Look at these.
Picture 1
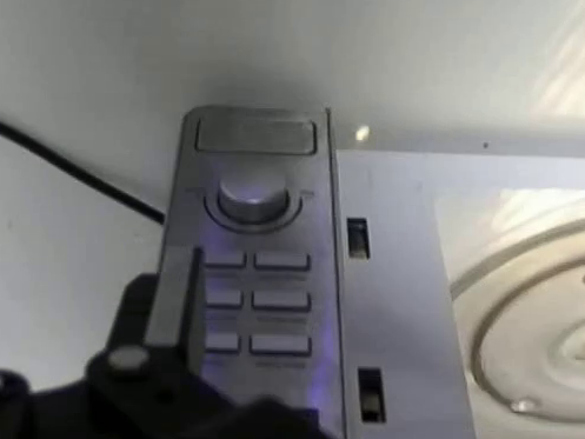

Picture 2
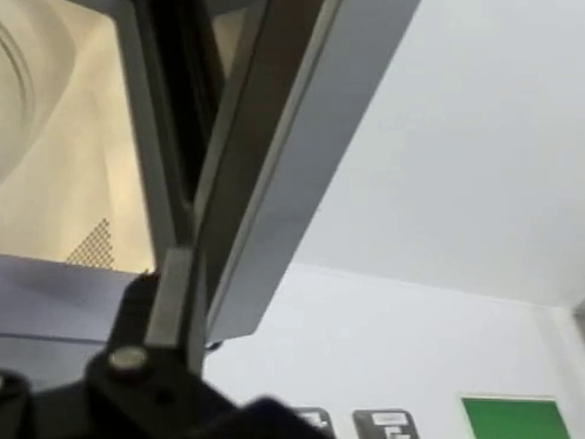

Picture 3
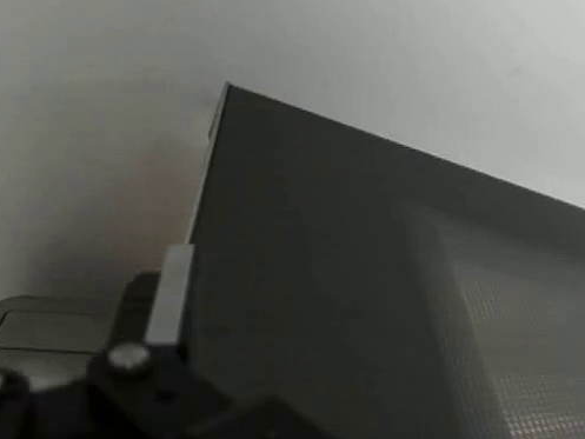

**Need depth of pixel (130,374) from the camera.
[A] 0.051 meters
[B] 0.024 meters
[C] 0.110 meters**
C

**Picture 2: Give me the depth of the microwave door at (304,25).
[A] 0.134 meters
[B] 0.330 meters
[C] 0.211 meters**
C

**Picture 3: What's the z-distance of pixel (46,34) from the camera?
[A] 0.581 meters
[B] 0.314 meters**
B

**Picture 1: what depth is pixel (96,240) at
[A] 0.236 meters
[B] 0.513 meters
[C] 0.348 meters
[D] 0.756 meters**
B

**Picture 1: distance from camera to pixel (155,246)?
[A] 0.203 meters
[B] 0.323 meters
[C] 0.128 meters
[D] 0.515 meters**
D

